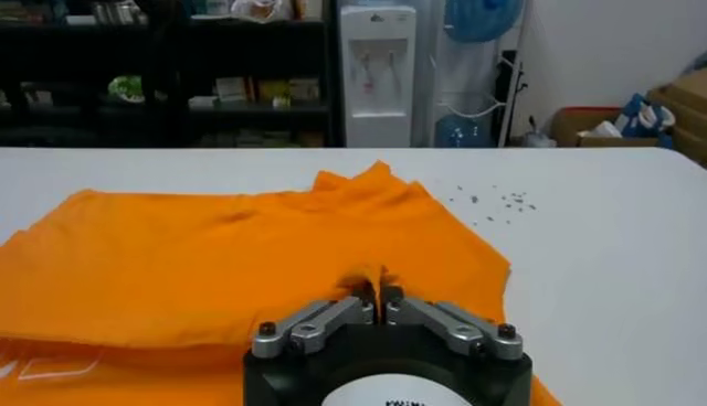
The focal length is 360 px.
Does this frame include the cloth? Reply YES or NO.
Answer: YES.
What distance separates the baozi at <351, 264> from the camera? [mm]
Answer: I don't see any baozi in this image.
